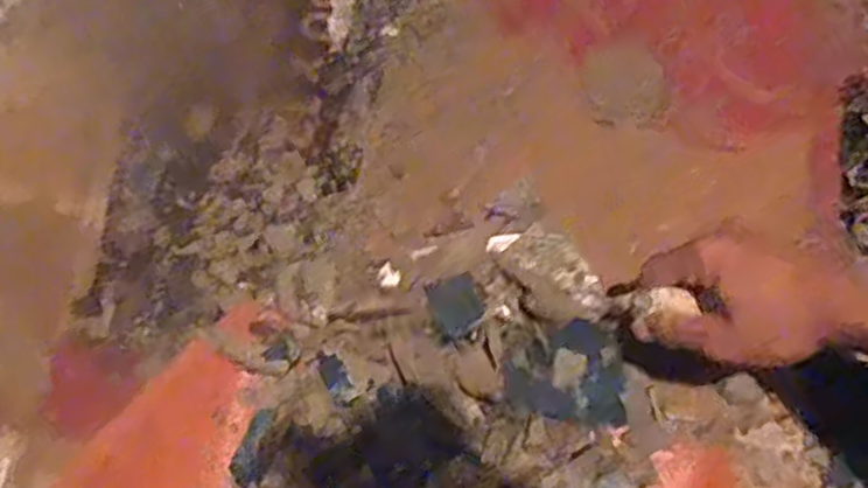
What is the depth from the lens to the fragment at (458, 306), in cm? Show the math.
Edges: (447, 278), (467, 337)
True size across the line of sight ~ 4.4 cm
Size in pixels = sqrt((467 - 447)**2 + (337 - 278)**2) = 62 px
Focal length ~ 830 px
Distance from the camera = focal length * true size / size in pixels = 830 * 4.4 / 62 = 58.9 cm
